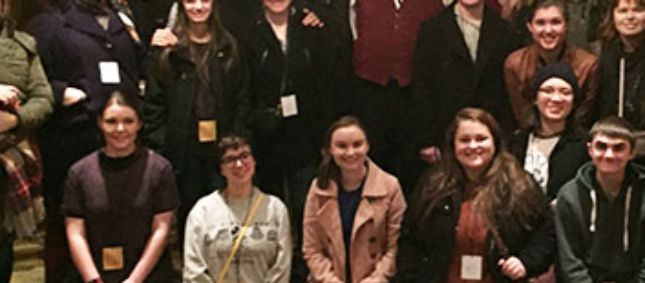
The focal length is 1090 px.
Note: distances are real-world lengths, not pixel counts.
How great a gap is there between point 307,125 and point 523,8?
1156 millimetres

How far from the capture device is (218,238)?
4.28 meters

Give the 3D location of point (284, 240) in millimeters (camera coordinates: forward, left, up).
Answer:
(4326, 151, -390)

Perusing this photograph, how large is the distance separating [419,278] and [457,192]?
369mm

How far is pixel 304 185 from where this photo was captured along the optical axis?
16.0 feet

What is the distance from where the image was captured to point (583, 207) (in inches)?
157

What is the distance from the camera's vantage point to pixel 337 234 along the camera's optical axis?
4.28 meters

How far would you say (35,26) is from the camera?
468cm

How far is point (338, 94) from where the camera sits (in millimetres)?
5022

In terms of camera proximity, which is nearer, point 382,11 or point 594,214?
point 594,214

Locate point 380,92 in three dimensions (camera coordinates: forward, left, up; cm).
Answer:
(500, -27, 23)

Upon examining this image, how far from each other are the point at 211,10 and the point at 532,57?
4.48ft

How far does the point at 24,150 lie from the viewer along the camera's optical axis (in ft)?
14.1

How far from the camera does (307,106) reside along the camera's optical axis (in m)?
4.95

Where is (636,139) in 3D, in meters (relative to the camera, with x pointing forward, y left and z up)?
(4.21, -1.23, 0.01)

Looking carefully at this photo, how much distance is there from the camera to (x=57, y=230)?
4762mm

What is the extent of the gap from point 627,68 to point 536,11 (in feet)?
1.46

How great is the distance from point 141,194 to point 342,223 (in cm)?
81

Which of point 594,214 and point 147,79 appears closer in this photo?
point 594,214

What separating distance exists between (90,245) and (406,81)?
5.20ft
